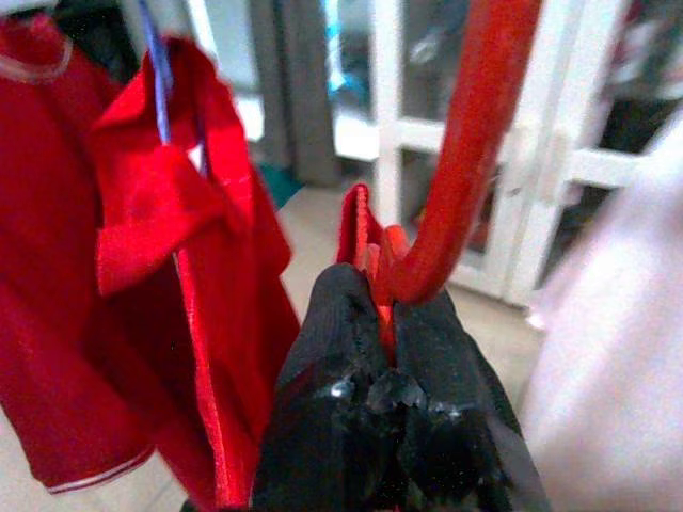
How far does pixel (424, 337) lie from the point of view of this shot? Close to 6.4 centimeters.
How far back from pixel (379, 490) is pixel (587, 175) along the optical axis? I'd say 73.0 centimeters.
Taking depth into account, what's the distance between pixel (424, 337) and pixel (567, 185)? Just about 87.7 centimeters.
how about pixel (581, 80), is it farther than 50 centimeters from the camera yep
